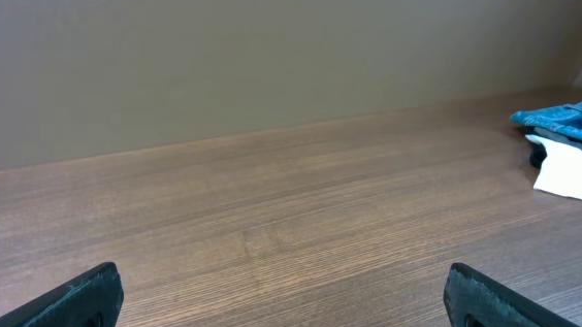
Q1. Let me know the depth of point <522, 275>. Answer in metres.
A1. 0.321 m.

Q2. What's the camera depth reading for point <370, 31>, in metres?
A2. 0.612 m.

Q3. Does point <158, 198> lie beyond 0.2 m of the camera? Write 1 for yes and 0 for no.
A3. 1

